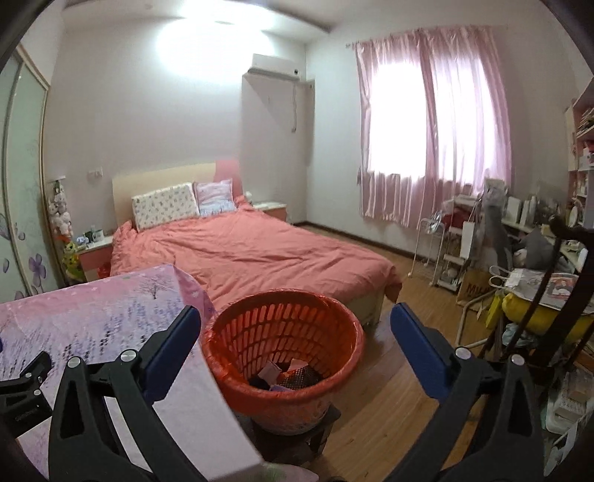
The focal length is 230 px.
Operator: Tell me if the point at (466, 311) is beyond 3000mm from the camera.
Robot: no
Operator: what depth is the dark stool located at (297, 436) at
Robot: 38.0cm
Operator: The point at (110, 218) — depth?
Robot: 179.5cm
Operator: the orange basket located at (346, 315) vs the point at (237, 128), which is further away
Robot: the point at (237, 128)
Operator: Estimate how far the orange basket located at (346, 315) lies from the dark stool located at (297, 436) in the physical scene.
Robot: 32.0cm
